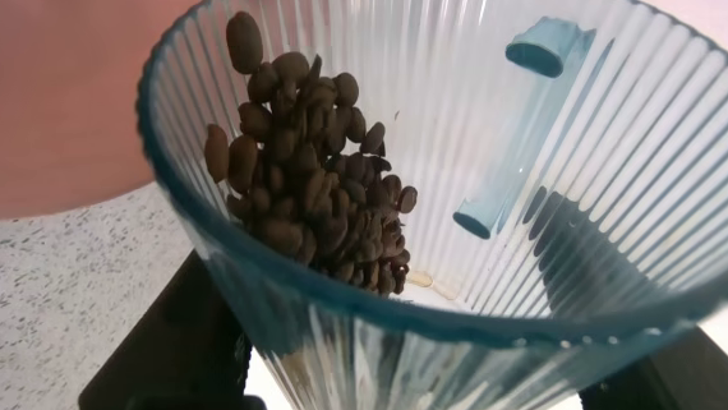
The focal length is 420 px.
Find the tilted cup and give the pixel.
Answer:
(475, 203)

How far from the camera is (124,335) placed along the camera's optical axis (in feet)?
0.942

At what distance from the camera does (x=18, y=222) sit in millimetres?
159

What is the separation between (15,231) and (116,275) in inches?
3.44

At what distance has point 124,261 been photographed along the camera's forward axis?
24.2 cm

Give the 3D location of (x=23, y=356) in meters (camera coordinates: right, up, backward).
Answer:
(-0.167, -0.074, -0.200)

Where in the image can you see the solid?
(308, 188)

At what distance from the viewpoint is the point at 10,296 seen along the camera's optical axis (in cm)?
17.4

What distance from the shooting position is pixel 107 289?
24.0 centimetres

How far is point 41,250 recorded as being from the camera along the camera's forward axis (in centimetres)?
17.7

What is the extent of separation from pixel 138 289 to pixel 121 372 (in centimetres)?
23.6

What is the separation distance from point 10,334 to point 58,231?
0.053 m

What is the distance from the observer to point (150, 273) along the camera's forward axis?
10.94 inches

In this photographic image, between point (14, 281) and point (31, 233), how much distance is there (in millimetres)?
24

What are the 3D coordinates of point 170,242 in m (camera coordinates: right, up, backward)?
(-0.131, -0.025, -0.281)

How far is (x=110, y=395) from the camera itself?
6.3 cm
